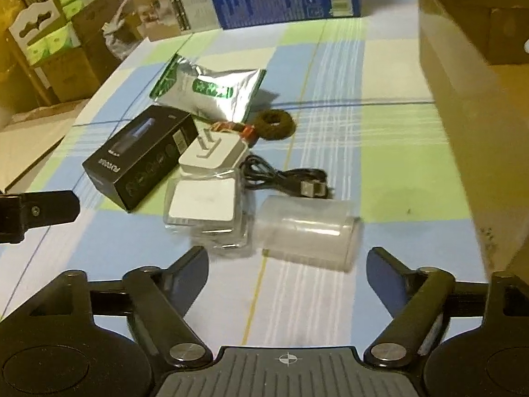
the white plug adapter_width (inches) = 2.6
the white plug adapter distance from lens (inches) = 13.6
